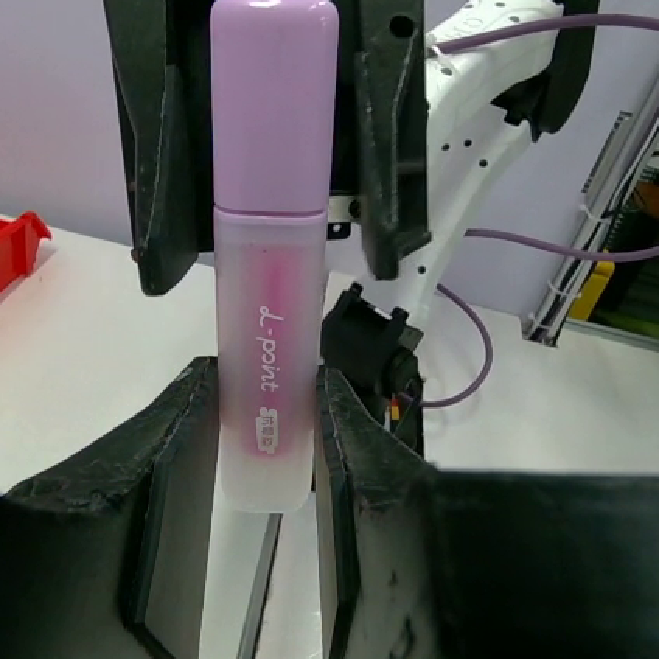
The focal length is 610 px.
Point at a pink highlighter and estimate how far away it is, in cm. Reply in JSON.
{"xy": [272, 33], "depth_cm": 11.0}
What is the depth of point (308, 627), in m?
0.438
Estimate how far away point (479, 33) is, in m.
0.390
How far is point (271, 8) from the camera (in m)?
0.108
